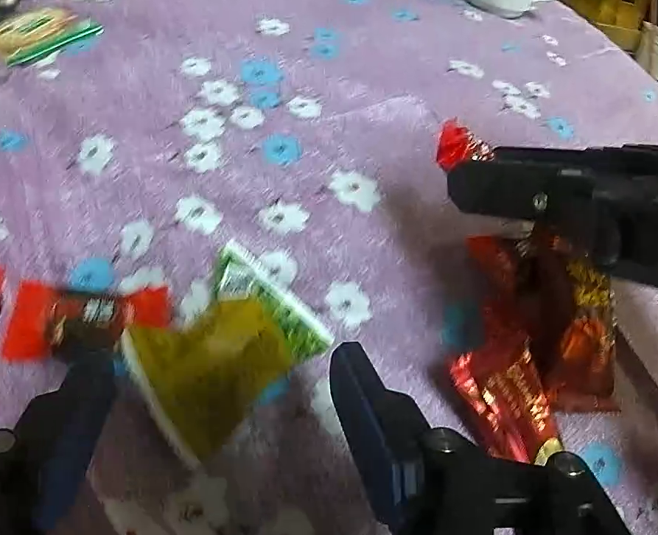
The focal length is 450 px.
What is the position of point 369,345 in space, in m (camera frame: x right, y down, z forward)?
(0.016, 0.030, 0.174)

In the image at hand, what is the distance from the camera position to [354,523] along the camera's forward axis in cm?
13.5

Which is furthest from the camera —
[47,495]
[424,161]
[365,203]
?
[424,161]

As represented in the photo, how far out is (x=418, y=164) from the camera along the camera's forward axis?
0.237 m

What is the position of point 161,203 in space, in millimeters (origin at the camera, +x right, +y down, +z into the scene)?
(-77, -30, 197)

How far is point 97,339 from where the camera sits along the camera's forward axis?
0.146 m

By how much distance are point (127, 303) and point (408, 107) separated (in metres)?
0.200

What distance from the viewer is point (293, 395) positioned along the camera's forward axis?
15.8 centimetres

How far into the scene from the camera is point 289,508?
13.5 cm

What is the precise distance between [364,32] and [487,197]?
9.22 inches

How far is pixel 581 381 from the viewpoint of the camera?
15.8 centimetres

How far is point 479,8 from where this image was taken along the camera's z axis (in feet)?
1.262

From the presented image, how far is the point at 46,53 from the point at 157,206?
0.648 feet

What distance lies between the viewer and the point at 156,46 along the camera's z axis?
27.9 centimetres

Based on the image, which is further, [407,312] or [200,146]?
[200,146]

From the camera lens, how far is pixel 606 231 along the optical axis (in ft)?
0.315

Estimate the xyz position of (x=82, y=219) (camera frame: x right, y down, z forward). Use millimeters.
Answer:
(-112, -21, 185)

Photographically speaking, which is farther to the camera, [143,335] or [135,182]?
[135,182]

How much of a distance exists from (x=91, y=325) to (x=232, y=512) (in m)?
0.083

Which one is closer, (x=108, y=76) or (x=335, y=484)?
(x=335, y=484)

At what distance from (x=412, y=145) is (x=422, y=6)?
21.3cm

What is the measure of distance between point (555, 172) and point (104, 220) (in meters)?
0.182

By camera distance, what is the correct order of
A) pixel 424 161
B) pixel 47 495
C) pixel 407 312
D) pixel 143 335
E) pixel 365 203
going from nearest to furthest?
1. pixel 47 495
2. pixel 143 335
3. pixel 407 312
4. pixel 365 203
5. pixel 424 161
